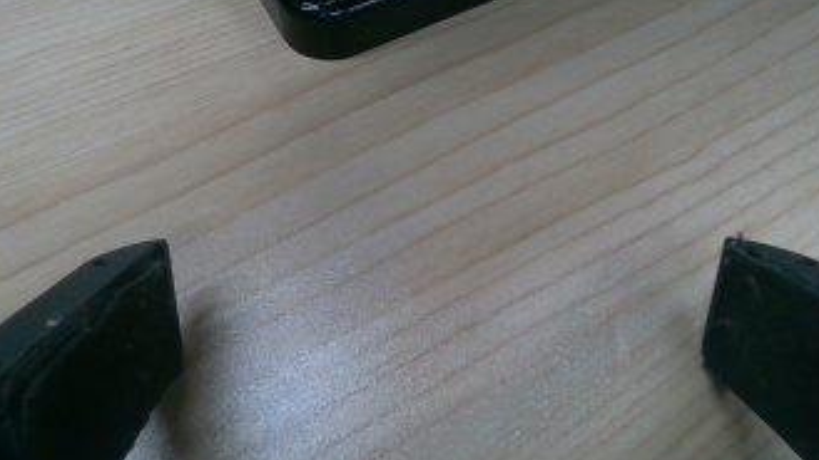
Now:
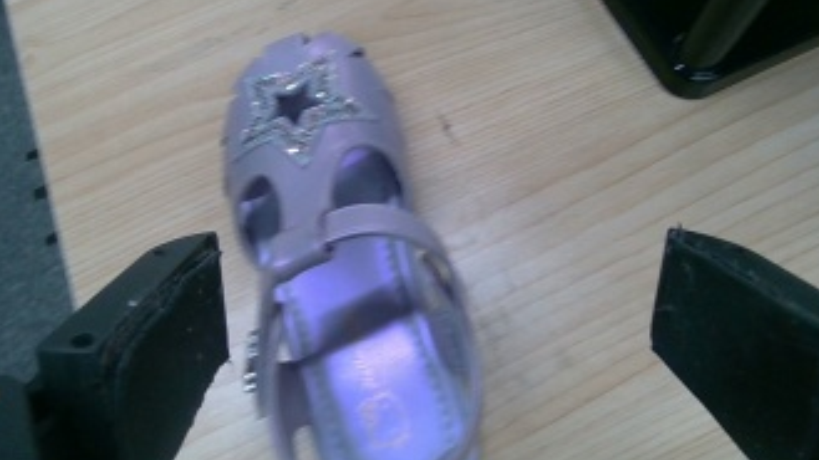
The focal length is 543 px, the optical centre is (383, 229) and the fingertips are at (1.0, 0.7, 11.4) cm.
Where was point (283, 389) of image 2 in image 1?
out of view
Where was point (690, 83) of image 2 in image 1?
[316, 26]
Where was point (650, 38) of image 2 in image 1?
out of view
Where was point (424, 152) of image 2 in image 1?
out of view
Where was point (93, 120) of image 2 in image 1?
out of view
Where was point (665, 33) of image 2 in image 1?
out of view
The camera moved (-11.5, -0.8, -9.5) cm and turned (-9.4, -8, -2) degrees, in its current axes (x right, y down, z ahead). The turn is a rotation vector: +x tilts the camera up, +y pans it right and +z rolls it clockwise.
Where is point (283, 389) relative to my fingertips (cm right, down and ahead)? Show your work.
Same point in image 1: out of view, so can't triangulate
Depth ≈ 14.8 cm
Right of the camera = (x - centre x) × depth / focal length = (283 - 383) × 14.8 / 543 = -2.7 cm
Down from the camera = (y - centre y) × depth / focal length = (389 - 229) × 14.8 / 543 = 4.4 cm
Offset = (right, down, depth) - fingertips = (-2.7, 4.4, 14.8) - (1.0, 0.7, 11.4) = (-3.7, 3.7, 3.4) cm
Would the fingertips close on that exact spot? no
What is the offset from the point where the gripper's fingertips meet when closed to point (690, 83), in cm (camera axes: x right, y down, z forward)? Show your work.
Same point in image 1: (316, 26)
Lens distortion: small
With the camera's turn undone = (316, 26) rotated by (9.4, 8, 2) degrees = (399, -83)
Shift in x = 399 - 690 = -291 px
Pixels from centre = 399 - 383 = 16 px
Depth = (focal length × move right - pixels from centre × move ahead) / shift = (543 × (-11.5) - 16 × (-9.5)) / (-291) = (-6244.5 - (-152)) / (-291) = -6092.5 / (-291) = 20.9 cm
Right of the camera ≈ 12.0 cm
Down from the camera ≈ -5.7 cm
Offset = (right, down, depth) - fingertips = (12.0, -5.7, 20.9) - (1.0, 0.7, 11.4) = (11.0, -6.4, 9.5) cm
Would the fingertips close on that exact spot? no
